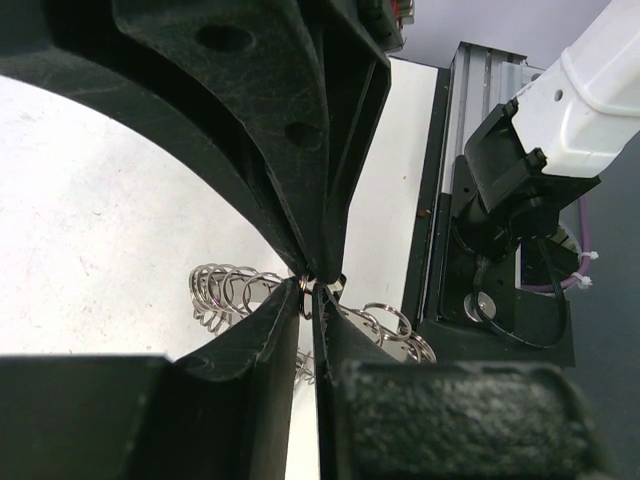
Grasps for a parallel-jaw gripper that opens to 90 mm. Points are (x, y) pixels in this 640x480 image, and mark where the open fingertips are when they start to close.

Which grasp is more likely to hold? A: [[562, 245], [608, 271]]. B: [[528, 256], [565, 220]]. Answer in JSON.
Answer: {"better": "A", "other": "misses"}

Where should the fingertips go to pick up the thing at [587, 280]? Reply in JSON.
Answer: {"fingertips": [[562, 288], [604, 254]]}

